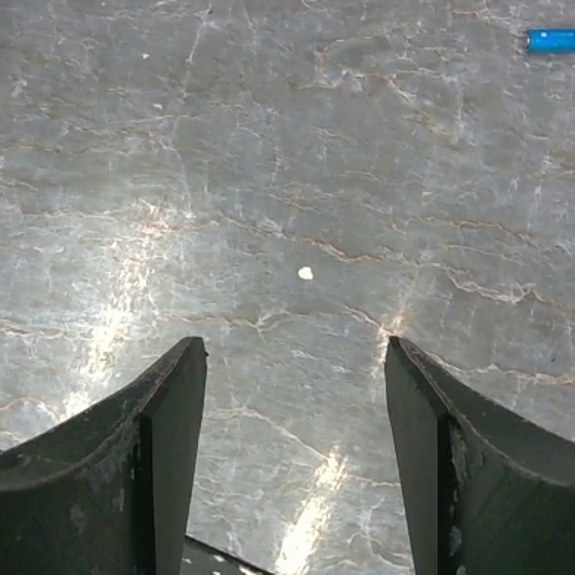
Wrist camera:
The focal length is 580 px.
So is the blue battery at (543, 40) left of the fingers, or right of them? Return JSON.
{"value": "right"}

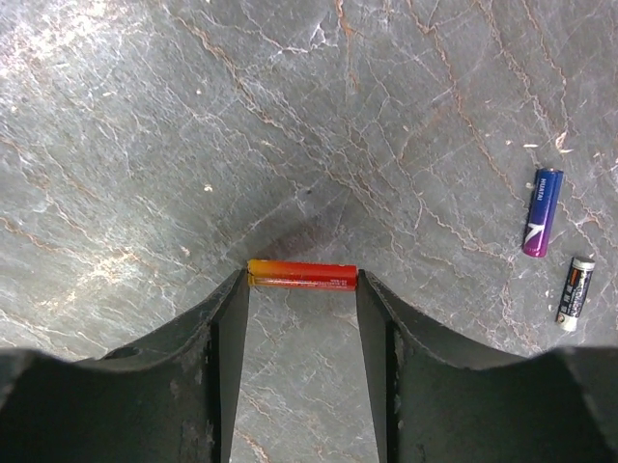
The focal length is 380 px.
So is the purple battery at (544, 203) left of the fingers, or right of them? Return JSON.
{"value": "right"}

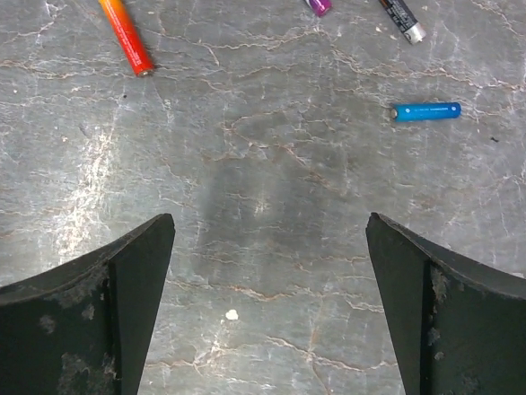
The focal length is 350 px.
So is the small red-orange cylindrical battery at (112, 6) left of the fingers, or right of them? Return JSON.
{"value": "left"}

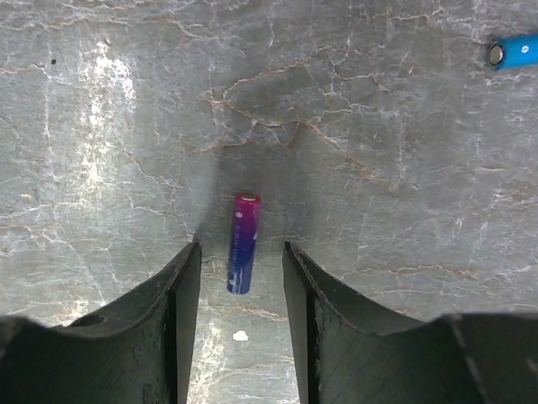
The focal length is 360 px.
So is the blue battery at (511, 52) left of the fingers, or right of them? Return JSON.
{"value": "right"}

